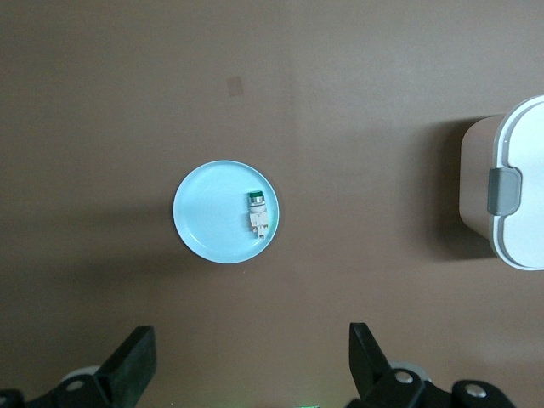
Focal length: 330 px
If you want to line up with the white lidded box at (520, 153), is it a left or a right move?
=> Right
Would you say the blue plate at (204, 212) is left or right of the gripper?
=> Left
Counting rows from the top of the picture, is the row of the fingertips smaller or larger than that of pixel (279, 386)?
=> Smaller
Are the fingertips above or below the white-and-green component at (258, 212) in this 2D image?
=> Below
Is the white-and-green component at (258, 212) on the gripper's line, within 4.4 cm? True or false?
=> True
